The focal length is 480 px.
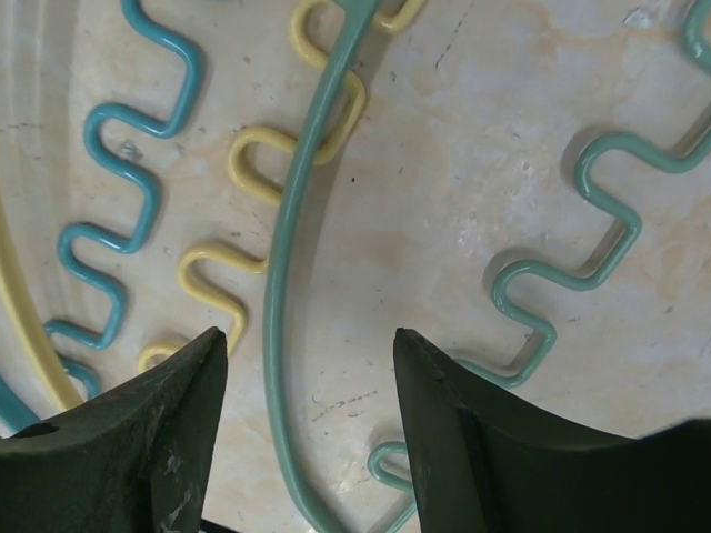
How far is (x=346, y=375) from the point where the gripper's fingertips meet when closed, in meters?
0.057

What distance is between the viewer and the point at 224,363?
5.49 inches

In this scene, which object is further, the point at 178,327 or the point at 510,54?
the point at 178,327

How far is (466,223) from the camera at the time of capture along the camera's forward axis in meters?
0.174

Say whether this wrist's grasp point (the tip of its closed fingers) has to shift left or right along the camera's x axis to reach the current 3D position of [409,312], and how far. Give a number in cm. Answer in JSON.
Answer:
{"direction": "right", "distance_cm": 3.4}

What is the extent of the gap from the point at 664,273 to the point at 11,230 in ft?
0.816

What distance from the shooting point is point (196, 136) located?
0.165m

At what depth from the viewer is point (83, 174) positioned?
0.564 ft

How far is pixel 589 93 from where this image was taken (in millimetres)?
157

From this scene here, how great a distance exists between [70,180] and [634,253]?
20.8cm

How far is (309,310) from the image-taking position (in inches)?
7.44

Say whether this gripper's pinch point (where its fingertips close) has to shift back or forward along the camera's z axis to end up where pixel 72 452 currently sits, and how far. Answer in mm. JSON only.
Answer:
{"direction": "back", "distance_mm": 94}

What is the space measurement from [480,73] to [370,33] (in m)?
0.037

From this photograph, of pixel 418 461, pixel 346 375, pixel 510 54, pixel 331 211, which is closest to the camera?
pixel 418 461

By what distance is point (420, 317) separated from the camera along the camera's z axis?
0.189 meters

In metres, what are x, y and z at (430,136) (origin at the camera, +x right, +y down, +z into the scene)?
(0.025, -0.044, 0.163)

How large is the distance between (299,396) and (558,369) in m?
0.106

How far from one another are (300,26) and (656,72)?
0.112 meters

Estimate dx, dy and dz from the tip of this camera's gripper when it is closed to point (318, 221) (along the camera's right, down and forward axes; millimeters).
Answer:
(-1, -38, 27)

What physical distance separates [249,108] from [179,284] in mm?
74

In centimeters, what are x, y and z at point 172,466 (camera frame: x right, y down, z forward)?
(-3.5, 3.9, 9.0)

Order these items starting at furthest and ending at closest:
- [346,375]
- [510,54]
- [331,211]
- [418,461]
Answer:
[346,375] > [331,211] > [510,54] > [418,461]

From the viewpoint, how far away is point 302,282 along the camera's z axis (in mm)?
185

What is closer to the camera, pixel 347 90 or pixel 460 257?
pixel 347 90

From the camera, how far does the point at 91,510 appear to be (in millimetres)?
58

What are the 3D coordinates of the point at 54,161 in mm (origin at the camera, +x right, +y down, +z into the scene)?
(-111, -39, 170)
